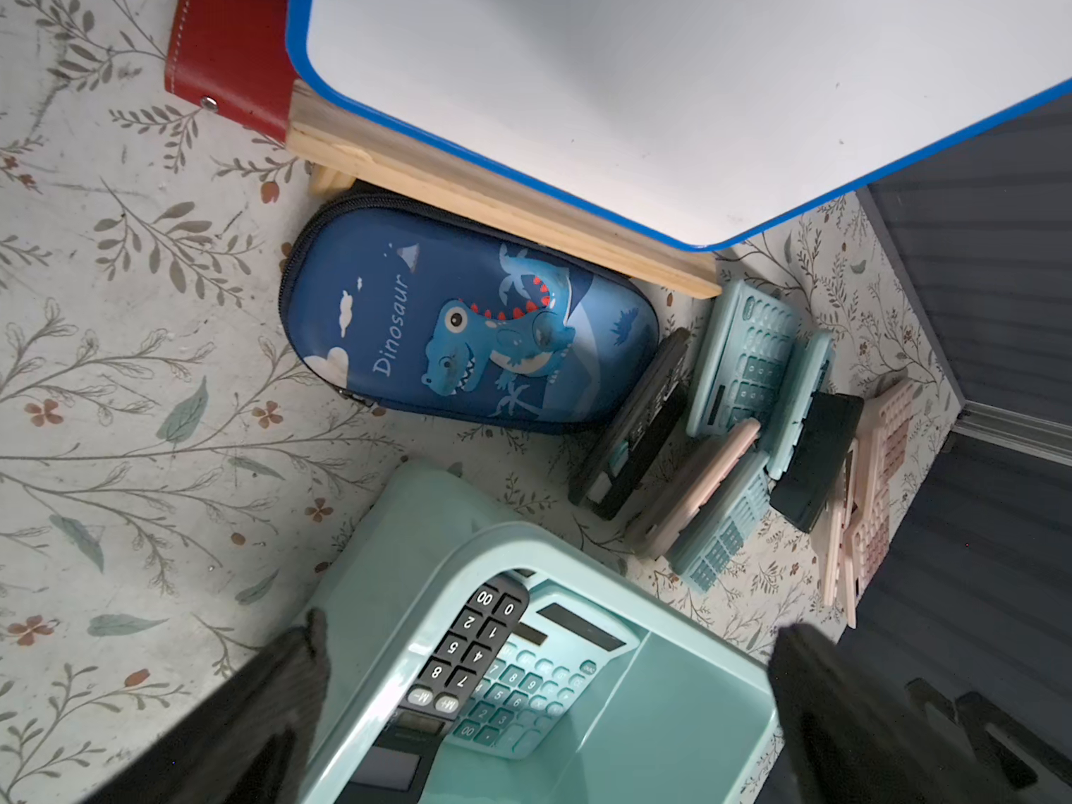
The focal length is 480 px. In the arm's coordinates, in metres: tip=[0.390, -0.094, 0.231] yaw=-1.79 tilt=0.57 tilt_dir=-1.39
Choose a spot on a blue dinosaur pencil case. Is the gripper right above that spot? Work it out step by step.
Blue dinosaur pencil case: at (466, 330)
Spot straight below the gripper: (361, 400)
Gap right in the image ~ 0.055 m
Gap up in the image ~ 0.033 m
Image right, in the arm's axes = (cos(yaw), sin(yaw)) = (cos(-1.79), sin(-1.79)) = (-0.217, -0.976)
Image up, in the arm's axes = (-sin(yaw), cos(yaw)) = (0.976, -0.217)
Move = gap right * image right + gap up * image up = 0.055 * (-0.217, -0.976) + 0.033 * (0.976, -0.217) = (0.020, -0.061) m
New position = tip + move = (0.390, -0.094) + (0.020, -0.061) = (0.410, -0.155) m
Distance to move = sqrt(0.020**2 + (-0.061)**2) = 0.064 m
Lined up (within 0.02 m)? 0.064 >= 0.02, so no
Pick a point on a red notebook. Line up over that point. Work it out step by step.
Red notebook: at (225, 38)
Spot straight below the gripper: (361, 400)
Gap right in the image ~ -0.039 m
Gap up in the image ~ 0.153 m
Image right, in the arm's axes = (cos(yaw), sin(yaw)) = (cos(-1.79), sin(-1.79)) = (-0.217, -0.976)
Image up, in the arm's axes = (-sin(yaw), cos(yaw)) = (0.976, -0.217)
Move = gap right * image right + gap up * image up = -0.039 * (-0.217, -0.976) + 0.153 * (0.976, -0.217) = (0.158, 0.005) m
New position = tip + move = (0.390, -0.094) + (0.158, 0.005) = (0.548, -0.089) m
Distance to move = sqrt(0.158**2 + 0.005**2) = 0.158 m
Lined up before the move (within 0.02 m)? 0.158 >= 0.02, so no
